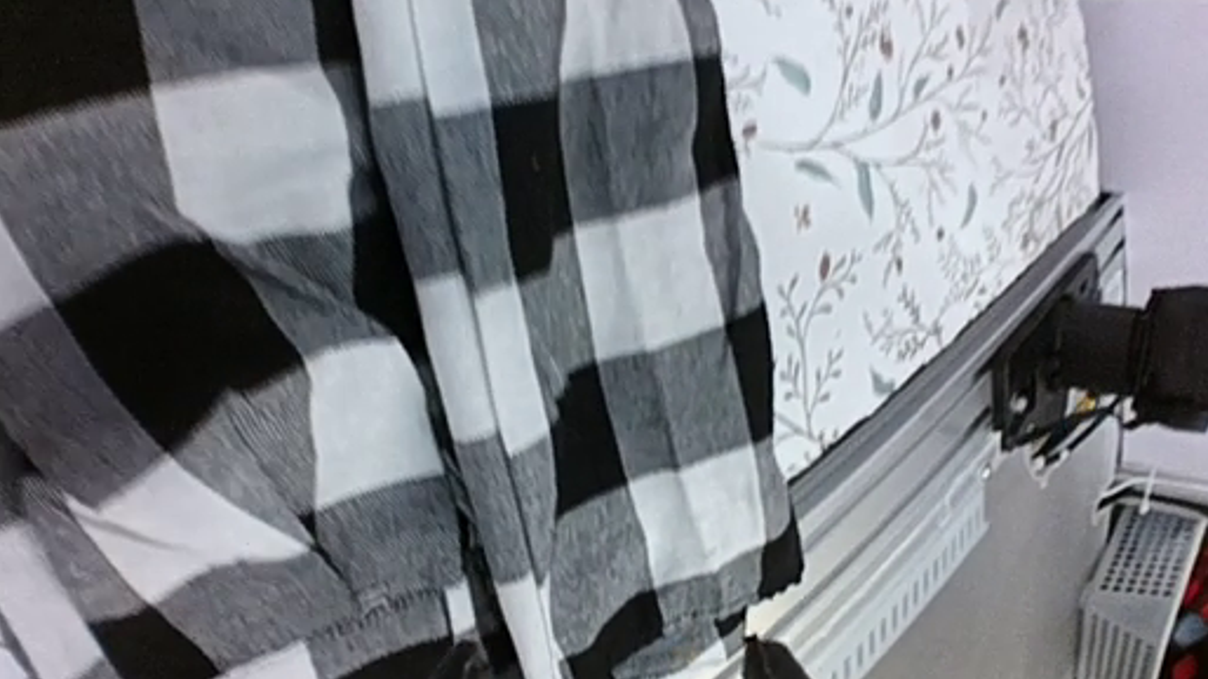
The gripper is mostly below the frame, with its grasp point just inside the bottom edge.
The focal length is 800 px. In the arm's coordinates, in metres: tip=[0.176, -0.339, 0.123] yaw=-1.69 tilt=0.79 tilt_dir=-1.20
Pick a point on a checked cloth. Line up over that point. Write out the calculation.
Checked cloth: at (320, 320)
Spot straight below the gripper: (329, 469)
Error right in the picture ≈ -0.001 m
Error up in the picture ≈ 0.034 m
Picture right, in the arm's axes = (cos(yaw), sin(yaw)) = (cos(-1.69), sin(-1.69)) = (-0.119, -0.993)
Picture up, in the arm's axes = (-sin(yaw), cos(yaw)) = (0.993, -0.119)
Move = error right * picture right + error up * picture up = -0.001 * (-0.119, -0.993) + 0.034 * (0.993, -0.119) = (0.034, -0.003) m
Target = tip + move = (0.176, -0.339) + (0.034, -0.003) = (0.210, -0.342) m
Length of the move = sqrt(0.034^2 + (-0.003)^2) = 0.034 m
Lined up before the move (within 0.02 m)? 0.034 >= 0.02, so no
